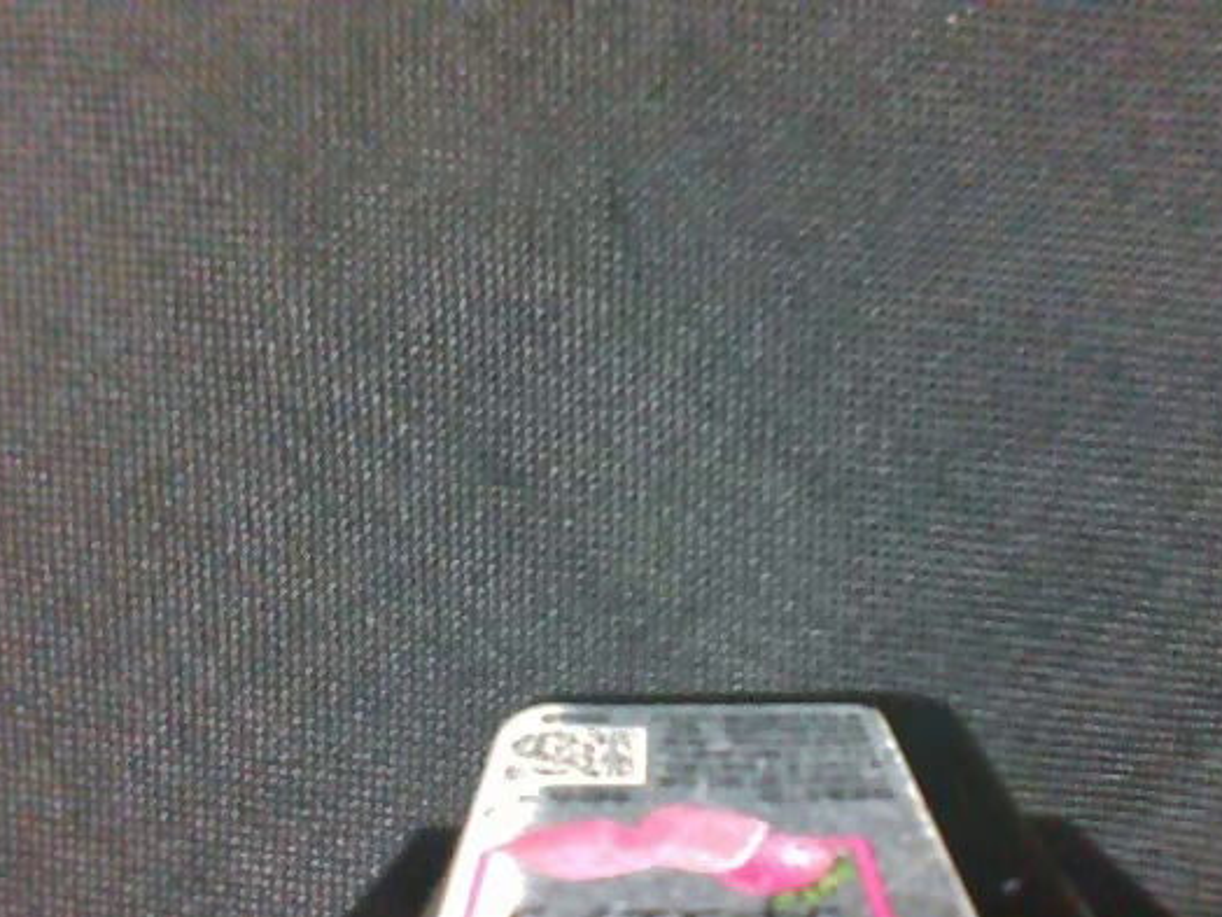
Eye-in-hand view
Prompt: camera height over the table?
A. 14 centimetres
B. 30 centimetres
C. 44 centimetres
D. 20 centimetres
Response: D. 20 centimetres

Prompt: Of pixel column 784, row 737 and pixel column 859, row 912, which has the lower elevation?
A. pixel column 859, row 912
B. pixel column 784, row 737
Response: B. pixel column 784, row 737

